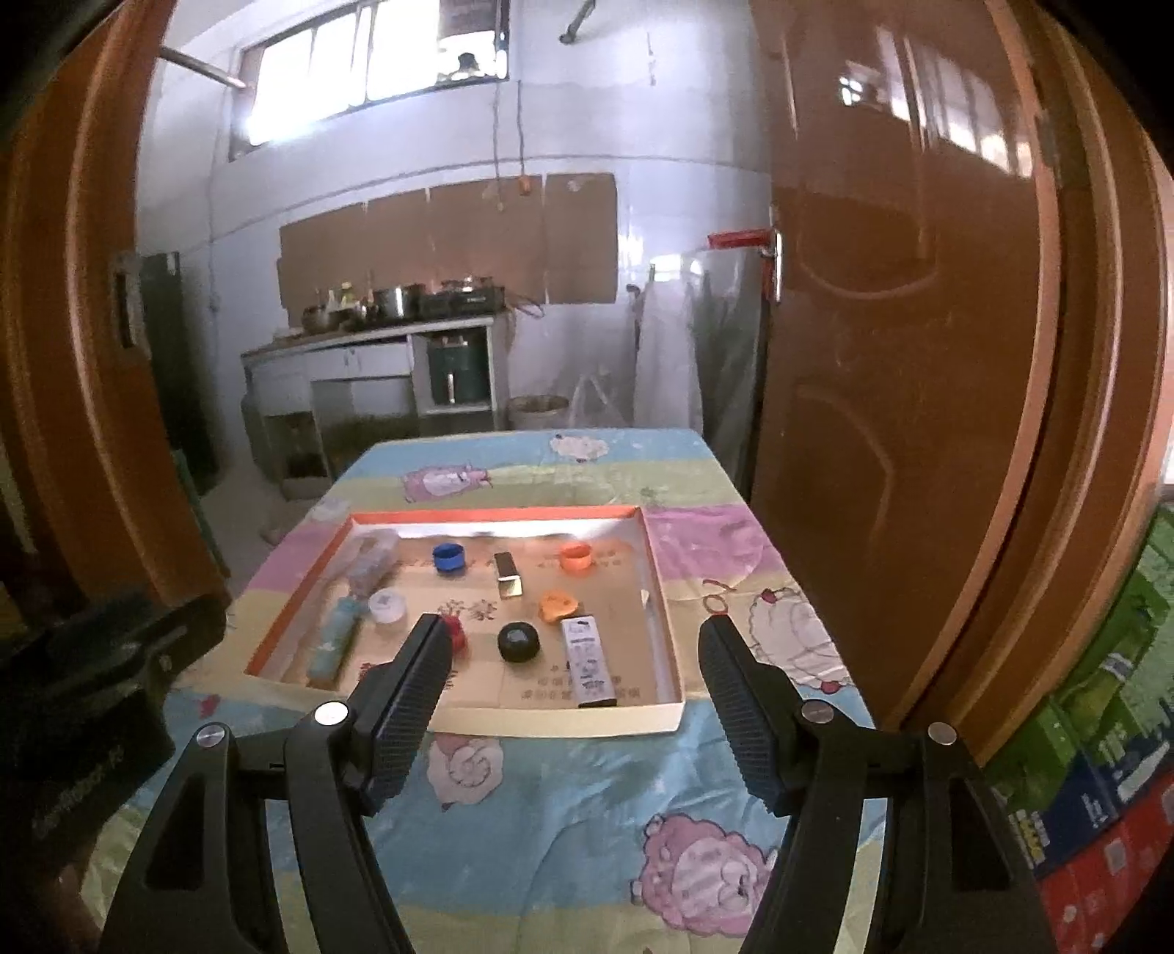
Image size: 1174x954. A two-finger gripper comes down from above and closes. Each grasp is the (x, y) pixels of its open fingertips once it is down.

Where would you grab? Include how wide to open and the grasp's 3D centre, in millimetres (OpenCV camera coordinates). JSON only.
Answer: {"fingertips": [[423, 568], [475, 557]], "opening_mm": 51, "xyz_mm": [-120, 56, 405]}

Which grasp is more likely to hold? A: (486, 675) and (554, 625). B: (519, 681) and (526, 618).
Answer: B

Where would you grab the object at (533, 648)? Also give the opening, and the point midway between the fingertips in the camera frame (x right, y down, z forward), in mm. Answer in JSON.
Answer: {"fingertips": [[484, 652], [554, 643]], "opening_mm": 51, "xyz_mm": [-43, 105, 312]}

